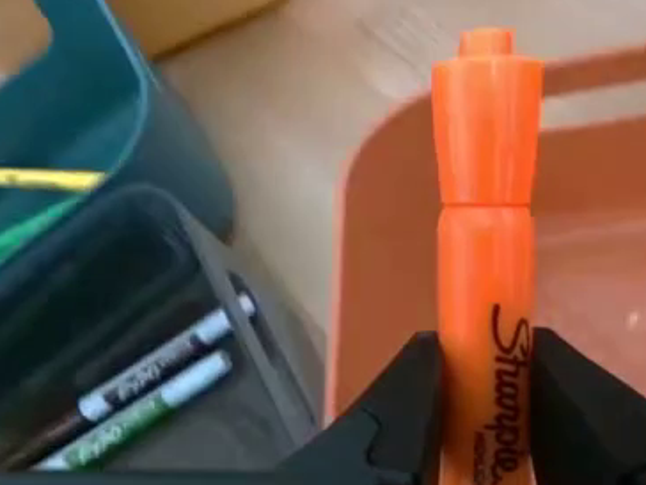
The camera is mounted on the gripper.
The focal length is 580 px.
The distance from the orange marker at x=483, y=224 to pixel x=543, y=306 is 130 millimetres.
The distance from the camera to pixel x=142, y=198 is 216 millimetres.
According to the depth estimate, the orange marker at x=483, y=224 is 88 millimetres from the camera.
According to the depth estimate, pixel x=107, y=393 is 256 millimetres from the camera.
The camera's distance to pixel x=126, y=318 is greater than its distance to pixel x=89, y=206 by 59 millimetres.
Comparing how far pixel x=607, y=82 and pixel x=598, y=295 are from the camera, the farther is pixel x=598, y=295.
